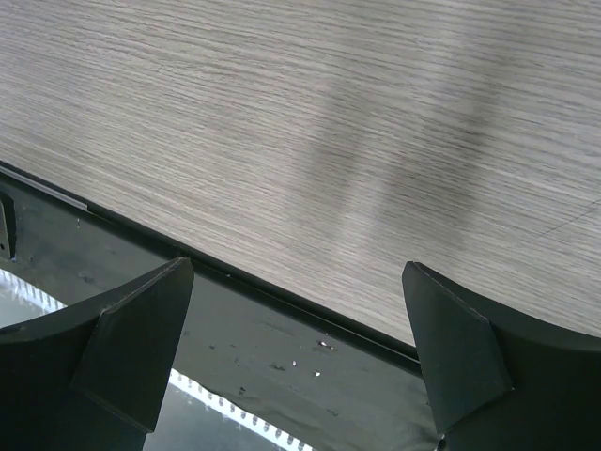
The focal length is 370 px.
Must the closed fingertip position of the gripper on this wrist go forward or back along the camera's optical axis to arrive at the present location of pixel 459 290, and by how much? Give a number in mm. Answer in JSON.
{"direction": "back", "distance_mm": 40}

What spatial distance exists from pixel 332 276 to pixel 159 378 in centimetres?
13.2

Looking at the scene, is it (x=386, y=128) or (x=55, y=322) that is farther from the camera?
(x=386, y=128)

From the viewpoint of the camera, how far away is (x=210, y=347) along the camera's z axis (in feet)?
0.960

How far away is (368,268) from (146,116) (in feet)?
0.582

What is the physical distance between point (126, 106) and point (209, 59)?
3.06 inches

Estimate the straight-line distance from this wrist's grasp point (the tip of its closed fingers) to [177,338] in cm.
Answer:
5.1

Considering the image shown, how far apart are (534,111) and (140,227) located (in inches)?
10.48

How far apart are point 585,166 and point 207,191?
0.208 m

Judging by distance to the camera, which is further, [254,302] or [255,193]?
[254,302]

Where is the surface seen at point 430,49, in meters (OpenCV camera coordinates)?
(0.060, -0.081, 0.169)

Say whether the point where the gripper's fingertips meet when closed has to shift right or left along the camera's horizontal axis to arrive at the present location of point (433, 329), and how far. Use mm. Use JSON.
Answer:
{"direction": "right", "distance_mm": 45}

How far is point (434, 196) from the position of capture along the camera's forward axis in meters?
0.191

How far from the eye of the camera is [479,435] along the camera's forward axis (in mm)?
87

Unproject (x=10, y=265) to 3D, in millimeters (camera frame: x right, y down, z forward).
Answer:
(-299, 41, 374)

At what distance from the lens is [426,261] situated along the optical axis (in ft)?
0.667

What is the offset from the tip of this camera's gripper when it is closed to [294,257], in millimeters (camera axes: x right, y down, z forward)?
(-2, 3, 88)

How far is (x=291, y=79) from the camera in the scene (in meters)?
0.199

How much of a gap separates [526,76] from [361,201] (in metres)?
0.096

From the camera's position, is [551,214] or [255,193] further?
[255,193]

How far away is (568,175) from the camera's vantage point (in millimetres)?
164

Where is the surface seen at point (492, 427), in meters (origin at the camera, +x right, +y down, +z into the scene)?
(0.042, 0.045, 0.081)

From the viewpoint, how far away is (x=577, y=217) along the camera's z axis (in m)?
0.168

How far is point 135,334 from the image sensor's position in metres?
0.101

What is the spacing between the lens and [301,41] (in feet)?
0.626

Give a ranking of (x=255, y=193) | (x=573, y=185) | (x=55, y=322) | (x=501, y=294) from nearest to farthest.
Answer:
(x=55, y=322) → (x=573, y=185) → (x=501, y=294) → (x=255, y=193)

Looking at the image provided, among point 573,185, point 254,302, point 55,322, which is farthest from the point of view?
point 254,302
